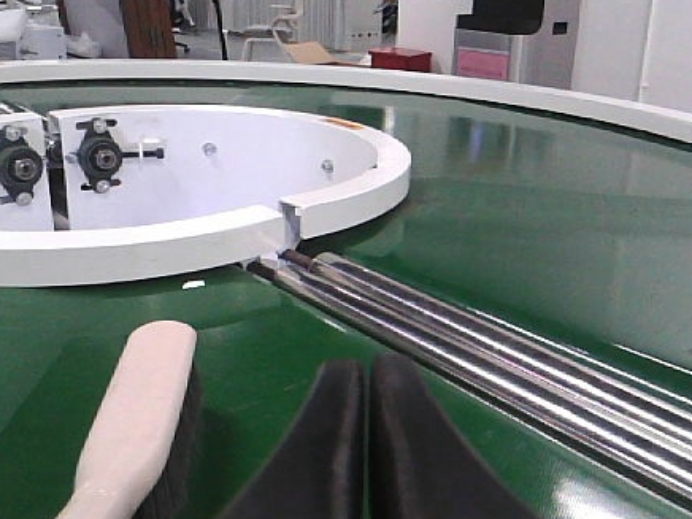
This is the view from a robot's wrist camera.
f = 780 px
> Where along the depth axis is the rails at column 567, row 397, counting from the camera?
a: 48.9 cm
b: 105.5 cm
a
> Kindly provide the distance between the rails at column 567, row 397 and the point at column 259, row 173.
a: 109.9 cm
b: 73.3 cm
b
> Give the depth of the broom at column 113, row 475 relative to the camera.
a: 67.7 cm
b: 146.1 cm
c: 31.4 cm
c
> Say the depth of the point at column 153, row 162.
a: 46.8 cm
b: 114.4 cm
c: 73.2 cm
b
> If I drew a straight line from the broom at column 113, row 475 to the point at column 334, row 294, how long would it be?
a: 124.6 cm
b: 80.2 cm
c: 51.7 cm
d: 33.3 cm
d
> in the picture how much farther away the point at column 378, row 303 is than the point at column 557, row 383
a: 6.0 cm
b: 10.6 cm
b
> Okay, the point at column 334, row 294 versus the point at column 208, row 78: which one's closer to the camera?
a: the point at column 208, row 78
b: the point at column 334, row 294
b
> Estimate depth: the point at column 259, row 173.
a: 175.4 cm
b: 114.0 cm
b
